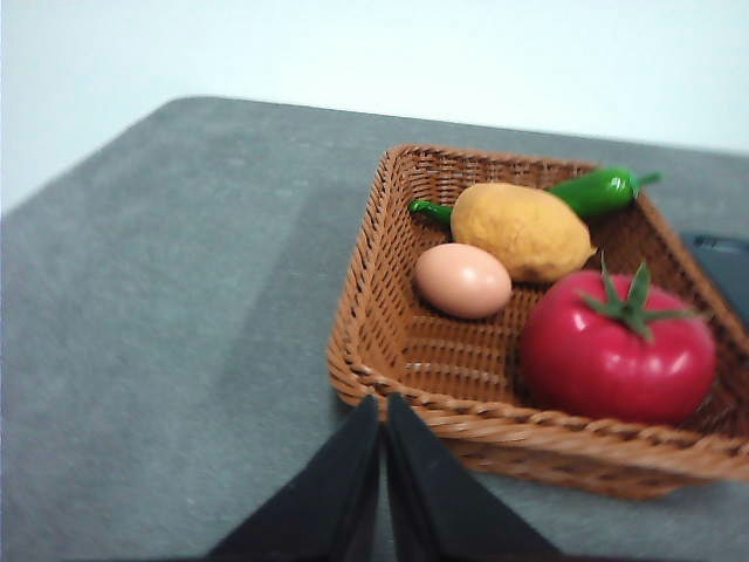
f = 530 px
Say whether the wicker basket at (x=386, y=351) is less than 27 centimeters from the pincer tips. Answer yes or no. yes
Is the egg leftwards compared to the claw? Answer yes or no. no
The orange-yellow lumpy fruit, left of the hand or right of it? right
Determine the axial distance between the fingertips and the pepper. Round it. approximately 27 centimeters
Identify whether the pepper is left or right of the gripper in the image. right
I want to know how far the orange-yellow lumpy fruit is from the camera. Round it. approximately 33 centimeters
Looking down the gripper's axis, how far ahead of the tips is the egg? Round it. approximately 18 centimeters
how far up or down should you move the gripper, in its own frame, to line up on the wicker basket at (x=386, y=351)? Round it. 6 centimeters down
